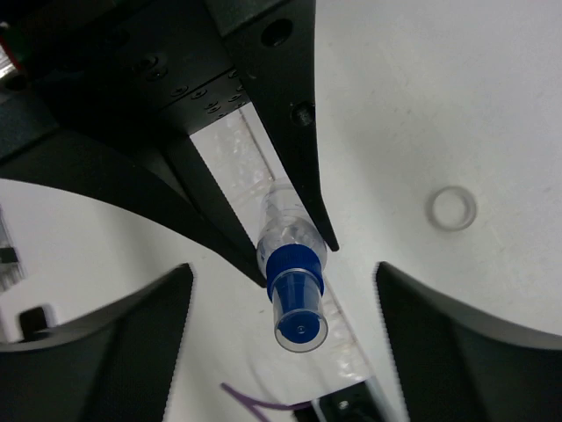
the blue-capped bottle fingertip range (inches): 0.5
